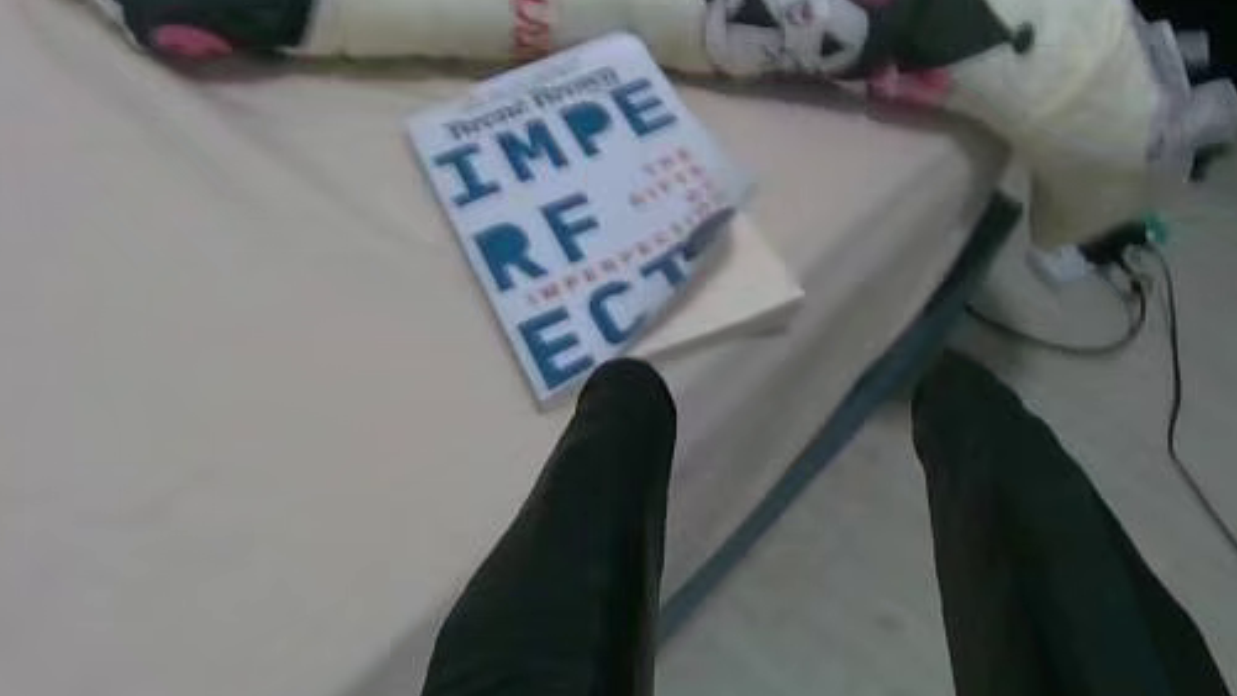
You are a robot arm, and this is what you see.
Determine the vector, in inches, from the camera's origin to the book, with components along x right, y down, z forward.
(-2.7, -0.9, 21.0)

